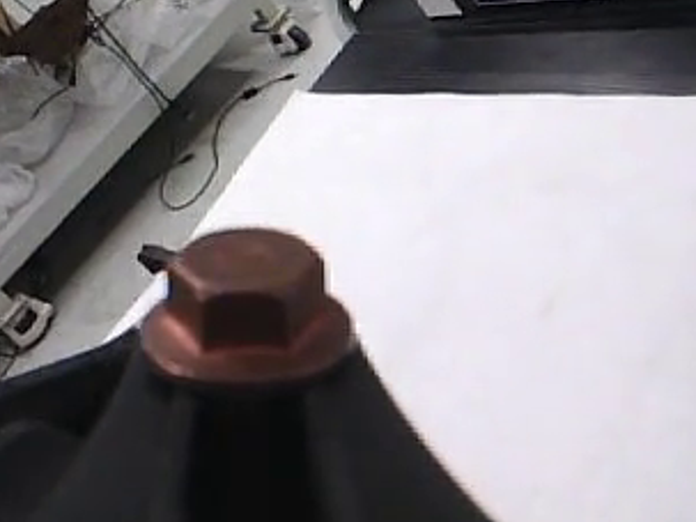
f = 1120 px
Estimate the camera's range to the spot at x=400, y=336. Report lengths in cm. Around 57.1 centimetres
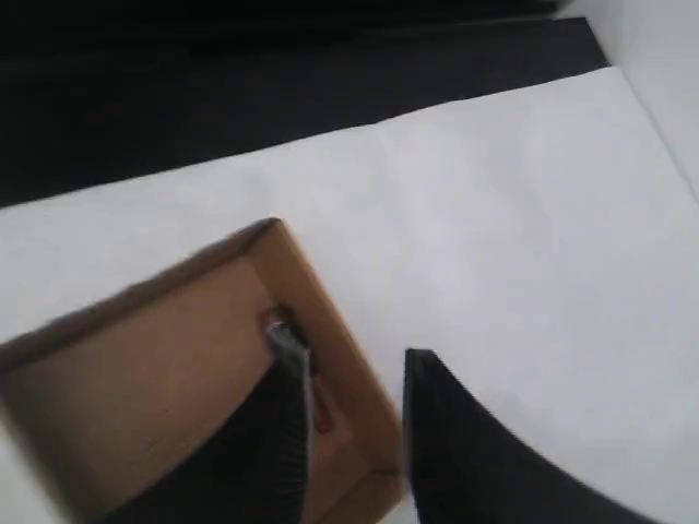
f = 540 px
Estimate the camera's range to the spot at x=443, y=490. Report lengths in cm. Around 8.1 centimetres
